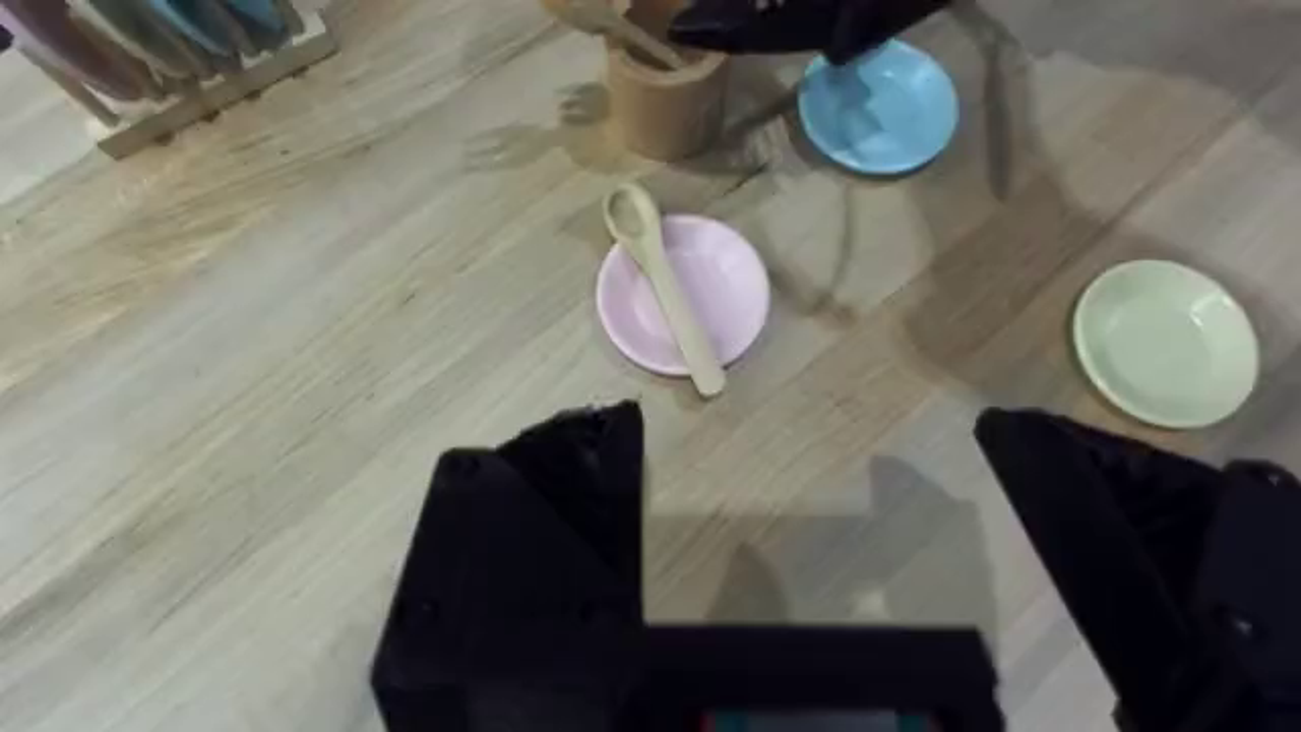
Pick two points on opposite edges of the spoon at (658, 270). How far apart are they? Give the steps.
Actual span: about 10.9 cm
Opposite edges: (617, 187), (719, 391)
Apparent span = sqrt((719 - 617)^2 + (391 - 187)^2) = 228 px
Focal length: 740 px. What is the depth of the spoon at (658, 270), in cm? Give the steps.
Depth = focal length * actual span / apparent span = 740 * 10.9 / 228 = 35.4 cm
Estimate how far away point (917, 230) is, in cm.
36.0
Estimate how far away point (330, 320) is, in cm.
35.0
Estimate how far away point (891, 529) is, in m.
0.317
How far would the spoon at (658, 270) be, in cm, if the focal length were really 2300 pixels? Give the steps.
Depth = focal length * actual span / apparent span = 2300 * 10.9 / 228 = 110.0 cm
